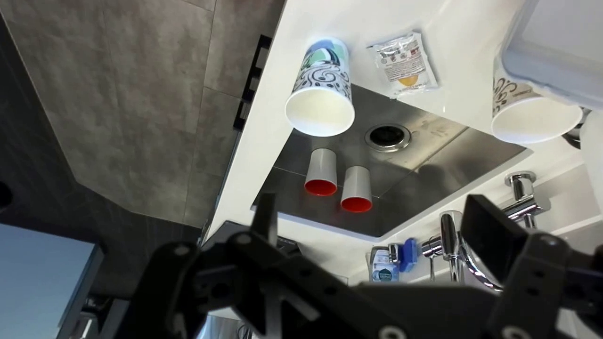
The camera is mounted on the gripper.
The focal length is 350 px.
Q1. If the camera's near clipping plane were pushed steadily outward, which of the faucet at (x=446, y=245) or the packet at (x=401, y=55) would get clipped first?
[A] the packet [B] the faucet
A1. A

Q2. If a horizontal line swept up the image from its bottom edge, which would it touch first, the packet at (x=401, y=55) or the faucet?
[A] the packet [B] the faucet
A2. B

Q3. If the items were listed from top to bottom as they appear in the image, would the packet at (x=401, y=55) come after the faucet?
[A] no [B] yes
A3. A

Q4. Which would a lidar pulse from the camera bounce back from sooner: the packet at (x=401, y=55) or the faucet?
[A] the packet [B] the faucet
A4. A

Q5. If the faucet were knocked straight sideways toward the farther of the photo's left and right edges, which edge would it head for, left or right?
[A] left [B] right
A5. A

